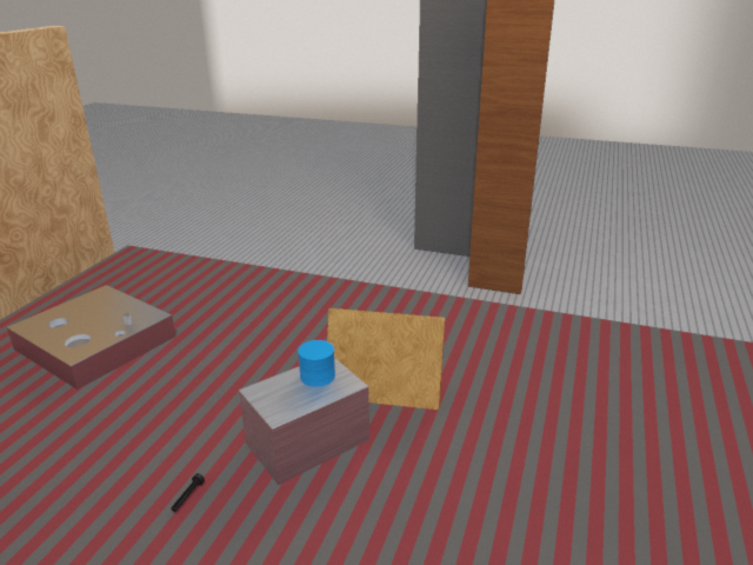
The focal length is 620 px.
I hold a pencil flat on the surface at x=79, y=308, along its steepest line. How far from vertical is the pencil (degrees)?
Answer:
90°
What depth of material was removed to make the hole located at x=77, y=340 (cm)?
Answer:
0.5 centimetres
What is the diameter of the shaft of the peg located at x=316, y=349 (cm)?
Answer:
3.0 centimetres
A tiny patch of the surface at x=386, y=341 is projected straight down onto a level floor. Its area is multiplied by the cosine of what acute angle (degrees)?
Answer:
69°
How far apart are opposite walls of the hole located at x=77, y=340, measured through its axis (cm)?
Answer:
2.5 centimetres
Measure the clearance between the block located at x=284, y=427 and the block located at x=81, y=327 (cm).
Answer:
19.1 centimetres
